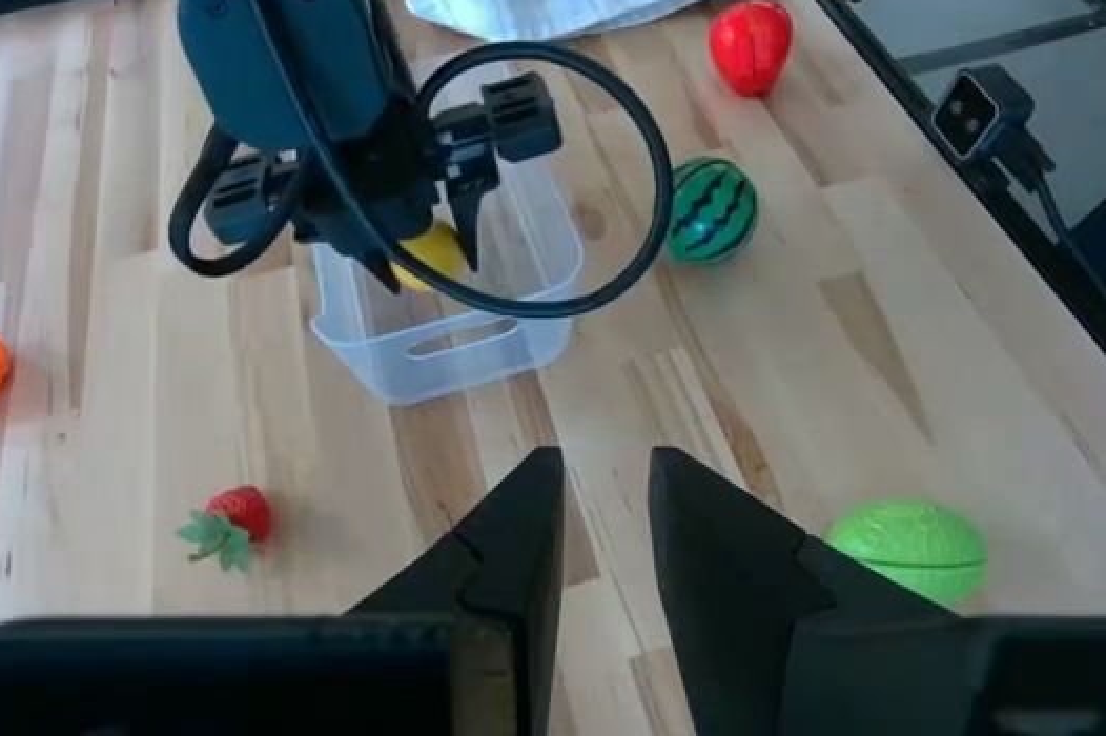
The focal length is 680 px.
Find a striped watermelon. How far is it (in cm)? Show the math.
Pixel: (711, 228)
Edges: (712, 158), (712, 261)
Apparent size = 261 - 158 = 103 px
Actual size ~ 6.0 cm
Depth = focal length * actual size / apparent size = 680 * 6.0 / 103 = 39.6 cm
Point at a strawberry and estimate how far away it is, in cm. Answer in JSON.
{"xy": [230, 526], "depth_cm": 33.1}
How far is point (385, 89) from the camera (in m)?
0.245
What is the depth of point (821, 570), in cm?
6.7
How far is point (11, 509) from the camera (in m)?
0.372
